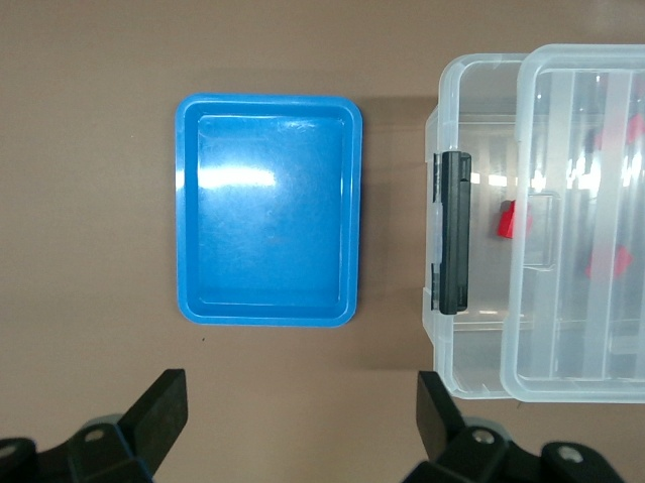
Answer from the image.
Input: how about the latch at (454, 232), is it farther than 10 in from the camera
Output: Yes.
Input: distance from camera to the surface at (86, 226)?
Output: Roughly 58.9 cm.
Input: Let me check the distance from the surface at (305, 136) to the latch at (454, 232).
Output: Roughly 27.5 cm.
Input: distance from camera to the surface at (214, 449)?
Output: Roughly 62.6 cm.
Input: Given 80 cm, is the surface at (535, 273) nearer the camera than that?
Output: Yes.
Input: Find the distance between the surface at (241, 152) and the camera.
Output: Roughly 58.0 cm.
